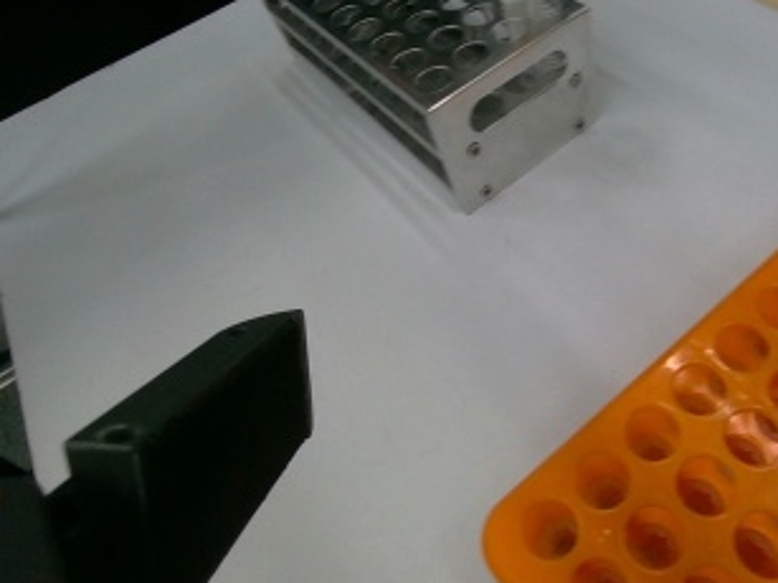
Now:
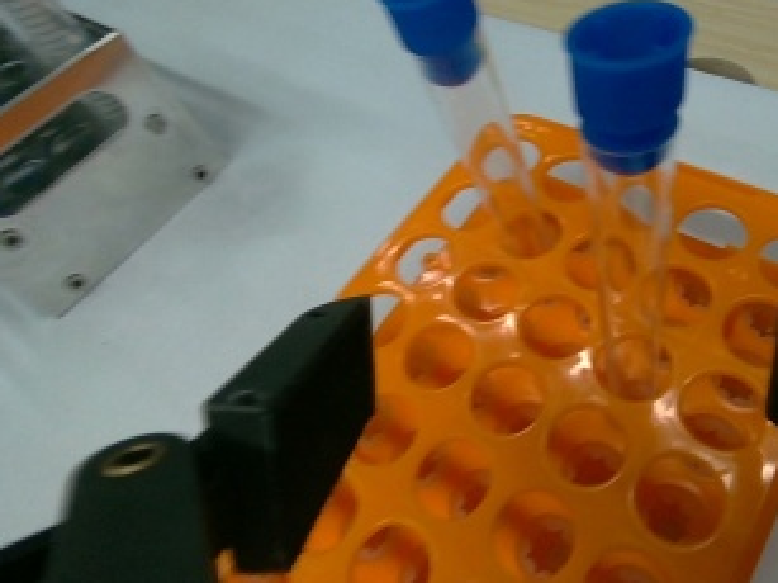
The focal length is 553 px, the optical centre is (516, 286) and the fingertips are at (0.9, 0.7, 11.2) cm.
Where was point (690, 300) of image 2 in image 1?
out of view
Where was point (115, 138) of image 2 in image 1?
[550, 86]
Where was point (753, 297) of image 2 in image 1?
out of view
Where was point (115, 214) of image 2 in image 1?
[526, 144]
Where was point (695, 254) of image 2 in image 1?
out of view
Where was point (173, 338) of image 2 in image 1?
[565, 249]
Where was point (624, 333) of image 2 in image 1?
out of view
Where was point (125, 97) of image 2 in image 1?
[570, 57]
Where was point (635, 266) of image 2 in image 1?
out of view
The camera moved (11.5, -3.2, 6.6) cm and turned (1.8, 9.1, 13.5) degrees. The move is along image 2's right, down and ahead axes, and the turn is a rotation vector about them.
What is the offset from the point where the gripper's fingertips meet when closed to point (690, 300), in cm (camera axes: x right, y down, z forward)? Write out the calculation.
In image 1: out of view, so can't triangulate
Depth by eye ≈ 14.5 cm
Right of the camera = (x − centre x) × depth / focal length = (690 − 516) × 14.5 / 553 = 4.6 cm
Down from the camera = (y − centre y) × depth / focal length = (300 − 286) × 14.5 / 553 = 0.4 cm
Offset = (right, down, depth) − fingertips = (4.6, 0.4, 14.5) − (0.9, 0.7, 11.2) = (3.7, -0.3, 3.3) cm
Would closing now pinch that exact spot? no
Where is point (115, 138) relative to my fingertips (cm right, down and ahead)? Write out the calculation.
In image 1: (550, 86)
Lens distortion: small
Corrected for the turn = (550, 86) rotated by (-1.8, -9.1, -13.5) degrees = (417, 111)
Parallax in x = 417 − 115 = 302 px
Pixels from centre = 417 − 516 = -99 px
Depth = (focal length × move right − pixels from centre × move ahead) / parallax = (553 × 11.5 − (-99) × 6.6) / 302 = (6359.5 − (-653.4)) / 302 = 7012.9 / 302 = 23.2 cm
Right of the camera ≈ -17.0 cm
Down from the camera ≈ -6.3 cm
Offset = (right, down, depth) − fingertips = (-17.0, -6.3, 23.2) − (0.9, 0.7, 11.2) = (-17.9, -7.0, 12.0) cm
Would closing now pinch that exact spot? no
